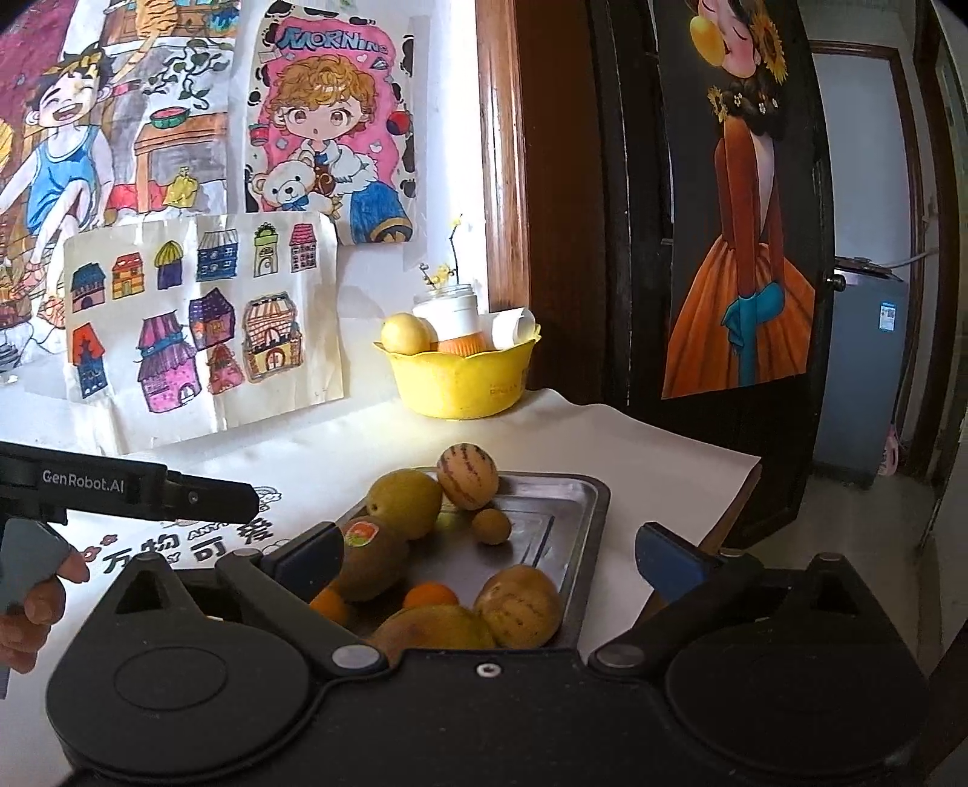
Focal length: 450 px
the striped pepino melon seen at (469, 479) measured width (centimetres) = 4.7
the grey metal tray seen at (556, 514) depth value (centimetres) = 35.9
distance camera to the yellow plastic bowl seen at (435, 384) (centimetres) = 53.6
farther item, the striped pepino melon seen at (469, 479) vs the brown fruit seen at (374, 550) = striped pepino melon
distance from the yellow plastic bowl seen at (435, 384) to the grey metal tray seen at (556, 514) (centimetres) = 24.3
